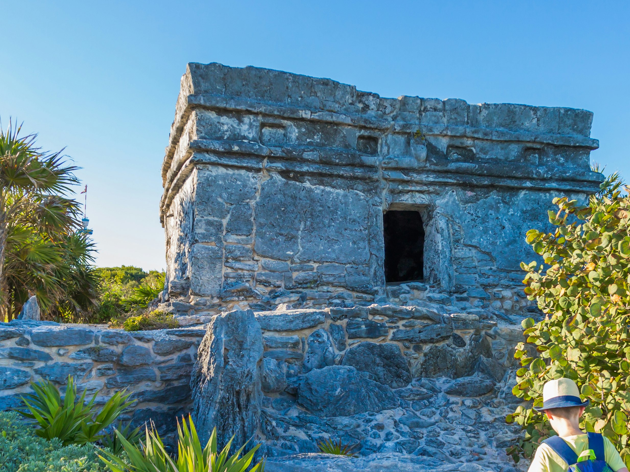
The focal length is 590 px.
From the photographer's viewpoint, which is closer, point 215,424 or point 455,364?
point 215,424

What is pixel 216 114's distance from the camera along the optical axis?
24.9 feet

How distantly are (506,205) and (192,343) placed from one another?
5049mm

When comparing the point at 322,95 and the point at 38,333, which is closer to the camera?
the point at 38,333

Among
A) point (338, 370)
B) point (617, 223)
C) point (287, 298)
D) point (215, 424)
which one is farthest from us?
point (287, 298)

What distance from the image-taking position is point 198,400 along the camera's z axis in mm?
4846

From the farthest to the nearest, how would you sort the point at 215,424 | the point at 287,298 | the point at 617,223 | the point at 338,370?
the point at 287,298 > the point at 338,370 > the point at 215,424 > the point at 617,223

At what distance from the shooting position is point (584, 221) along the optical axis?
4196 millimetres

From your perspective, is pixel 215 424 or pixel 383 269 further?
pixel 383 269

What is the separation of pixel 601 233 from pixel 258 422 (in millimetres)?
2853

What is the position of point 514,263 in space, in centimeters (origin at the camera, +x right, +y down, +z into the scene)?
(286, 41, 821)

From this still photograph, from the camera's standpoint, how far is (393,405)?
523cm

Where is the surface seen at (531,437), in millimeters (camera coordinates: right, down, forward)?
(1659, 1547, 4303)

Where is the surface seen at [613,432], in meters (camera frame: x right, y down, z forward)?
(1.67, 1.10, 3.12)

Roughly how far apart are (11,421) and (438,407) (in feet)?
11.1

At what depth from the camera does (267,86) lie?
7844 mm

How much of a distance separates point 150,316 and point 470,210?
4.51 metres

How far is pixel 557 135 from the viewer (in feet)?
28.1

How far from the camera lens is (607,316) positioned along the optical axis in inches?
136

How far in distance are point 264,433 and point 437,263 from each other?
4.23 meters

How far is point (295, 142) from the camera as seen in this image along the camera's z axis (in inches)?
309

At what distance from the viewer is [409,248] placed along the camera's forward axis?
36.4ft

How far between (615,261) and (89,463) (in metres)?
3.22
